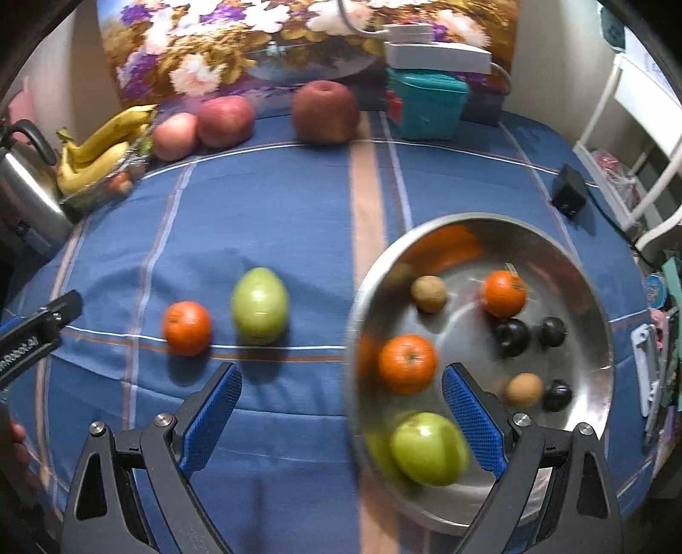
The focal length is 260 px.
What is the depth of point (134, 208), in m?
0.24
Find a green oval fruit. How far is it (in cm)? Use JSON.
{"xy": [259, 305], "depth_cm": 15.3}
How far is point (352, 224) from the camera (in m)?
0.21
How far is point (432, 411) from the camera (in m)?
0.15
